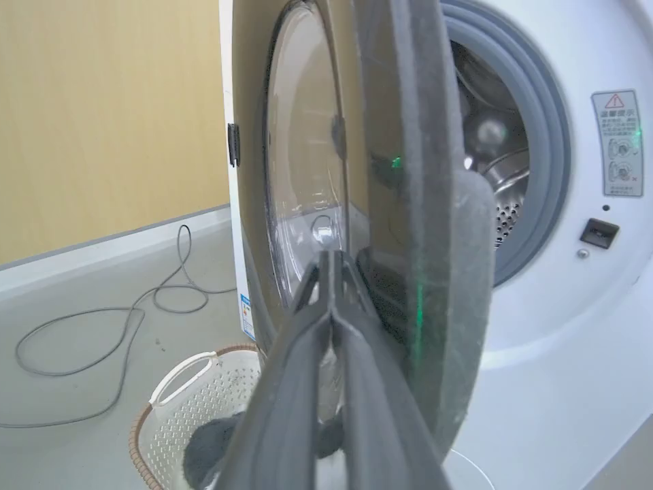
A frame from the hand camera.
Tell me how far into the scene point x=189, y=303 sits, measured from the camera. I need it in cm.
About 88.8 cm.
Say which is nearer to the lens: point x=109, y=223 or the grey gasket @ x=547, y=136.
The grey gasket @ x=547, y=136, it seems.
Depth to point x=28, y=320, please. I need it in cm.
Point x=28, y=320 sits about 79.5 cm away.
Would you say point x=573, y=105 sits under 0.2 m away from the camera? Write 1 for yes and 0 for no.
0
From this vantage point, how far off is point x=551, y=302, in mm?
319 mm.
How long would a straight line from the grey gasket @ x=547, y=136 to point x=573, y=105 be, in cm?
Best guess: 2.8 cm.
